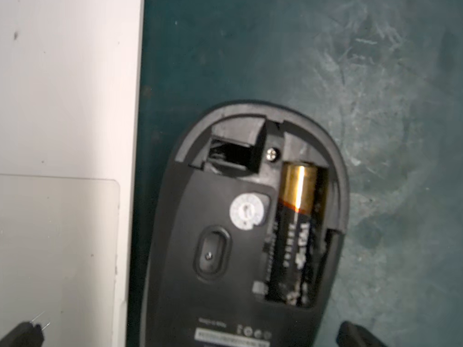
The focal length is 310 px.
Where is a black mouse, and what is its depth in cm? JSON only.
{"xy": [247, 258], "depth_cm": 9.2}
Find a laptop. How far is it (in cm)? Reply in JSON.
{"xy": [21, 92], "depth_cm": 12.4}
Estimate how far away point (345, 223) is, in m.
0.094
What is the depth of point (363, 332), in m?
0.086
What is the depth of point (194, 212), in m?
0.091
